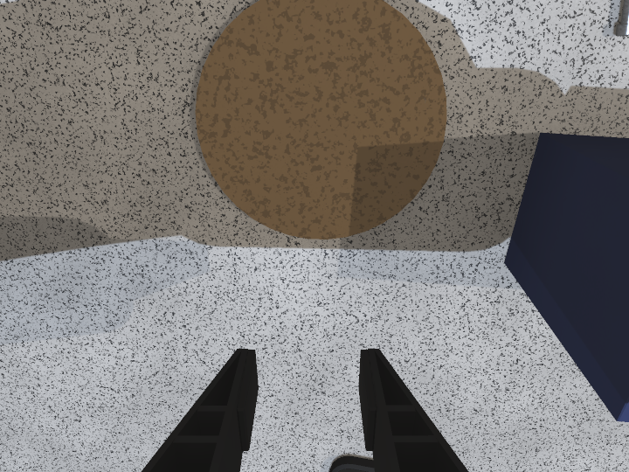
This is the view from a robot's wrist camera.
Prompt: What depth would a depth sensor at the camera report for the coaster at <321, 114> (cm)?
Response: ~17.5 cm

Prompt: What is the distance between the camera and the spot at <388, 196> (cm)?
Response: ~18.9 cm

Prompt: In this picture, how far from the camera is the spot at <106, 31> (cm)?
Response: ~16.9 cm

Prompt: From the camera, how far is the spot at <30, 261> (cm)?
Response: ~21.5 cm

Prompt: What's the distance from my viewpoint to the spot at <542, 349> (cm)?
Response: ~22.5 cm

